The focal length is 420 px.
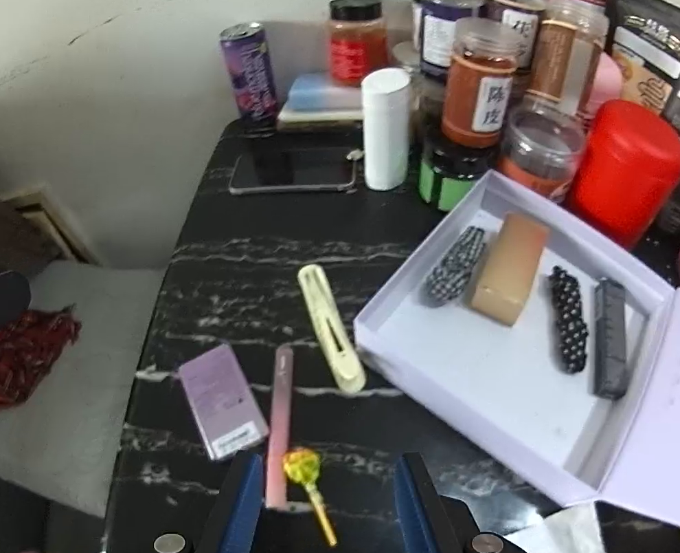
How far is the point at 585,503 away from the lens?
0.831 ft

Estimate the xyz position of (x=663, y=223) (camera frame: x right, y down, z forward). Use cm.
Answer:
(37.3, -8.1, 38.7)

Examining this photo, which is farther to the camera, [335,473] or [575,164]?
[575,164]

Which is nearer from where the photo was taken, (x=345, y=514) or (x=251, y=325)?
(x=345, y=514)

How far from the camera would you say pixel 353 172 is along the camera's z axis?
47.3 cm

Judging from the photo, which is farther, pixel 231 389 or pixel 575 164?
pixel 575 164

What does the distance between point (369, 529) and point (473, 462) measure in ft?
0.32

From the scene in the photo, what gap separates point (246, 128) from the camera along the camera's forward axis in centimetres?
55.3

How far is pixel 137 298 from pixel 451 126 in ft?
2.11

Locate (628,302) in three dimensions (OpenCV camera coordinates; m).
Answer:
(0.294, 0.014, 0.359)

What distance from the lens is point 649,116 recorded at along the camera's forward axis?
1.019ft

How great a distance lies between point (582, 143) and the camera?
342 millimetres

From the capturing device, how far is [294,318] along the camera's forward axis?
0.38 m

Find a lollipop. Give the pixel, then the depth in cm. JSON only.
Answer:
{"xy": [305, 471], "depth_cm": 28.1}

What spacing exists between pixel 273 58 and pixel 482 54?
30.1 cm

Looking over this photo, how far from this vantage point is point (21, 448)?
56.8cm

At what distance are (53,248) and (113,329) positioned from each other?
10.57 inches

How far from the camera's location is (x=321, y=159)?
1.614 ft
